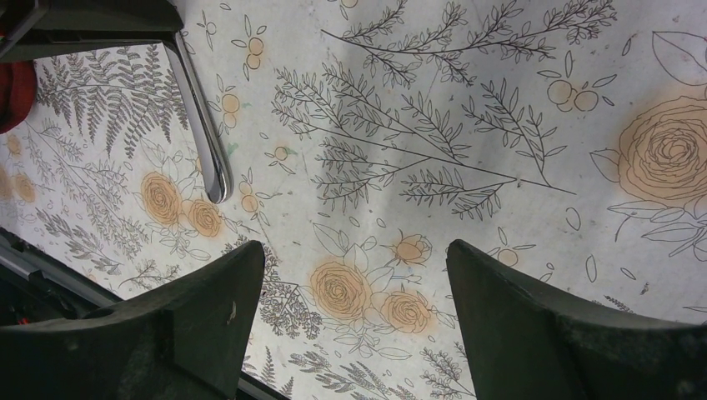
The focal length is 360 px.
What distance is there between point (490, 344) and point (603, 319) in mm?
40

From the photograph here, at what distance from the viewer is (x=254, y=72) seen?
0.198 meters

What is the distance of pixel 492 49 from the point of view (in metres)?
0.150

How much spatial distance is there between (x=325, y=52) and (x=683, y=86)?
14.7 cm

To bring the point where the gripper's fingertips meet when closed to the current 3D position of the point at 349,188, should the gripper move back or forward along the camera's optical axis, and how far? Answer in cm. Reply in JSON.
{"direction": "forward", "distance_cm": 4.6}

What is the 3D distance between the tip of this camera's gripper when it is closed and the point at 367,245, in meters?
0.052

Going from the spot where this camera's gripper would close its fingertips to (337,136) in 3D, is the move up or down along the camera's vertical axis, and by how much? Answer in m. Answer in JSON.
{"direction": "up", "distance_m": 0.054}

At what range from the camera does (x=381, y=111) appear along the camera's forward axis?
17.6 cm

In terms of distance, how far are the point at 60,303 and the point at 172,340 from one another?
0.378m

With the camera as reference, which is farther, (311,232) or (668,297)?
(311,232)

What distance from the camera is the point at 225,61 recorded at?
0.666 ft

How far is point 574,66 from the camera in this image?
0.141 metres

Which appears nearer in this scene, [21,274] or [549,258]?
[549,258]

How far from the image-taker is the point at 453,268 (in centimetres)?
14.1

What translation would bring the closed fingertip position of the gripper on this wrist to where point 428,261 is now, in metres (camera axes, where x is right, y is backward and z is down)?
(0.039, -0.040, 0.012)

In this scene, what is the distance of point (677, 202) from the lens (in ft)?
0.460

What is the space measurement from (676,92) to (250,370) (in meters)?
0.295

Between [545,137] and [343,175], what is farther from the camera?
[343,175]

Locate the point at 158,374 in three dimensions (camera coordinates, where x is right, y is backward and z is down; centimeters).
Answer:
(-4.0, -7.2, 3.4)

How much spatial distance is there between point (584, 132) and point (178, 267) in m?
0.271

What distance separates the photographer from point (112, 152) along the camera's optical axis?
264mm

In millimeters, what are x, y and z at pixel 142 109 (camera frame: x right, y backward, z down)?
(-143, -239, -63)

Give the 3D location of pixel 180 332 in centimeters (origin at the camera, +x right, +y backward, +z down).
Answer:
(-3.9, -8.0, 2.9)

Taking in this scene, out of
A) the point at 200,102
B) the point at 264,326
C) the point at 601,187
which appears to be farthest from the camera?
the point at 264,326

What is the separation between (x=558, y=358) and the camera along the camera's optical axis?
0.220ft

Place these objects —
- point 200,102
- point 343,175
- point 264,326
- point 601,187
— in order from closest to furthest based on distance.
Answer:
point 601,187 < point 343,175 < point 200,102 < point 264,326

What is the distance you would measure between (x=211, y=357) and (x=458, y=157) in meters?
0.129
